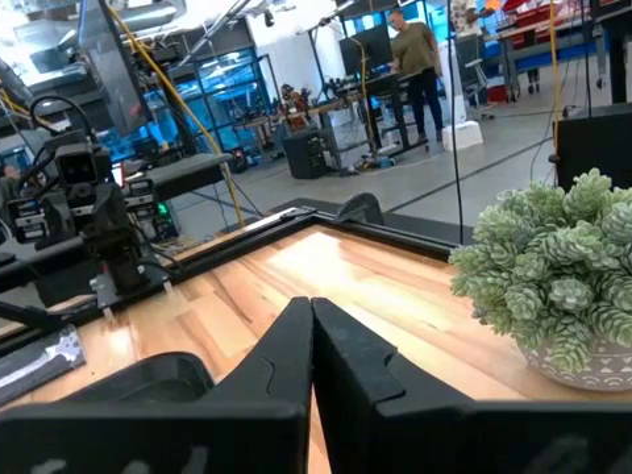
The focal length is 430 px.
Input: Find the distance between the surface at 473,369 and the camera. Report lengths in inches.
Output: The camera is 14 in from the surface at 473,369.
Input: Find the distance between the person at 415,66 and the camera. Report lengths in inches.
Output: The camera is 170 in from the person at 415,66.
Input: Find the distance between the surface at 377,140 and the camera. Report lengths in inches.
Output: The camera is 188 in from the surface at 377,140.
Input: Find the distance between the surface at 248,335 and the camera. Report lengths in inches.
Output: The camera is 20 in from the surface at 248,335.
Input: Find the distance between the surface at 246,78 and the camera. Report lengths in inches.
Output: The camera is 212 in from the surface at 246,78.
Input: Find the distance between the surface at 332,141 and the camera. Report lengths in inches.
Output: The camera is 193 in from the surface at 332,141.
